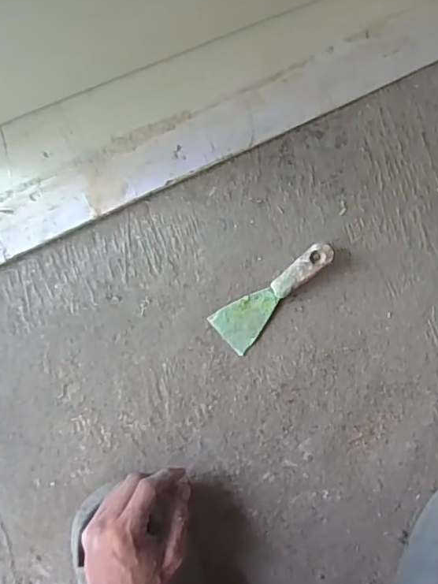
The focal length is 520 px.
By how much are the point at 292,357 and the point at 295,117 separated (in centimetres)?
28.4

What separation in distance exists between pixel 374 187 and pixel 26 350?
0.445 meters

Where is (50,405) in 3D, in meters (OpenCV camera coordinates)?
(-0.187, 0.128, 0.613)

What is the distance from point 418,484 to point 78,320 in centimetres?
45.6

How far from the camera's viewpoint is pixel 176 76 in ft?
2.076

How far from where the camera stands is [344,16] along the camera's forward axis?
2.053 feet

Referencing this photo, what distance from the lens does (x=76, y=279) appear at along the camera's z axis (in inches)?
24.10

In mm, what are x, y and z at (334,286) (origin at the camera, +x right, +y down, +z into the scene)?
(138, -7, 614)

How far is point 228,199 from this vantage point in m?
0.617

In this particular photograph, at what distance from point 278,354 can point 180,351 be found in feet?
0.372

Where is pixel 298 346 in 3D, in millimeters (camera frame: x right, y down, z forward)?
(94, 64, 613)

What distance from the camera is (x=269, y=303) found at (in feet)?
1.978

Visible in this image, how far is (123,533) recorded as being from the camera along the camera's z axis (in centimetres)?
51.3

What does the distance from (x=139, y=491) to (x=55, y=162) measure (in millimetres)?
364

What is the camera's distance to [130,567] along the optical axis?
511mm

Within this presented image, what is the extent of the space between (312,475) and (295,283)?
0.239 meters

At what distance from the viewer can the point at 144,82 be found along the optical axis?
630 mm

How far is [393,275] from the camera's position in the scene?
2.023 feet
